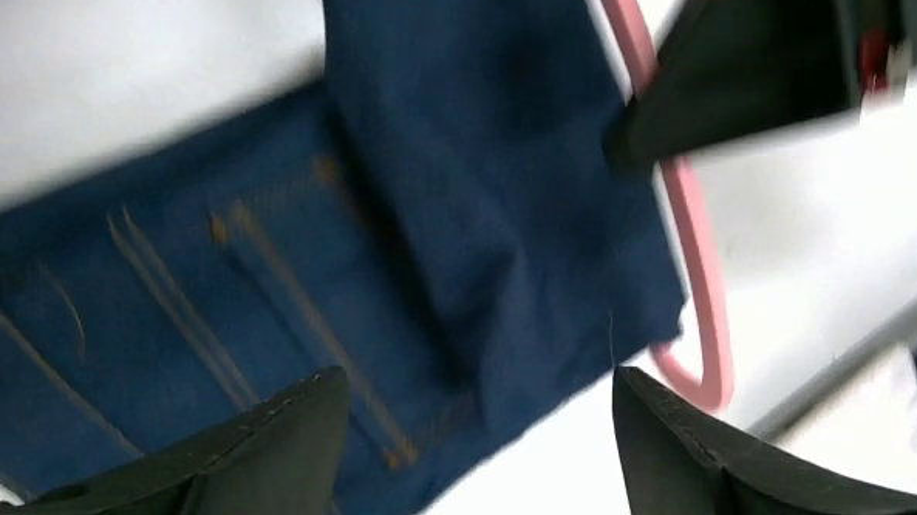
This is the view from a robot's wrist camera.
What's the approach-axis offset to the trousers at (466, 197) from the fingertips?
The trousers at (466, 197) is 0.133 m ahead.
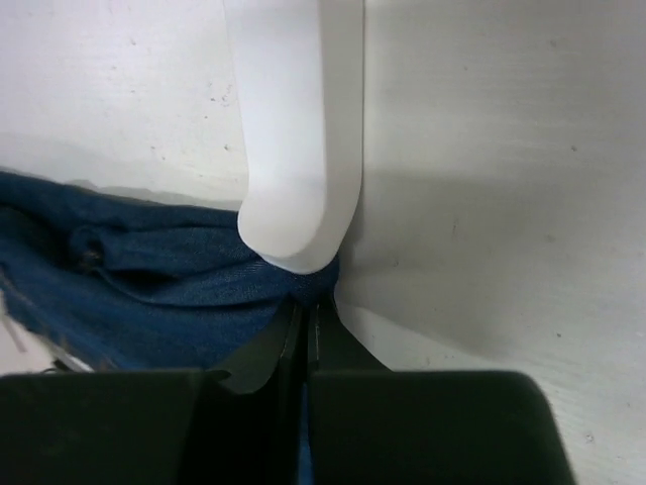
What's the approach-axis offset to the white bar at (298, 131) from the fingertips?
The white bar at (298, 131) is 0.011 m ahead.
